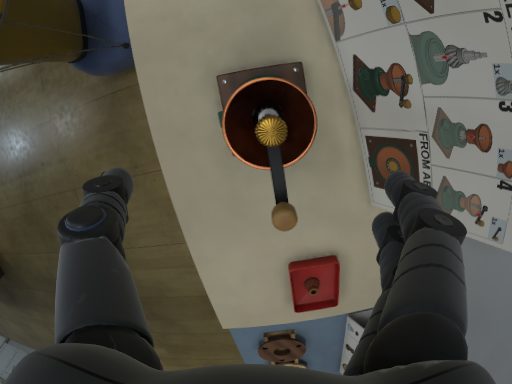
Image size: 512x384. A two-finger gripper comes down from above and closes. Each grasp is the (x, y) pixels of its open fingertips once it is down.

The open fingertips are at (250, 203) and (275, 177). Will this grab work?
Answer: No

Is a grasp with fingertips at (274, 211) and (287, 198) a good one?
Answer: No

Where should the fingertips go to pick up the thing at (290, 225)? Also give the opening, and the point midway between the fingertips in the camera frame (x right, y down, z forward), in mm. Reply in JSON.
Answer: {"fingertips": [[261, 210], [304, 203]], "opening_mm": 47, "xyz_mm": [29, 16, 276]}

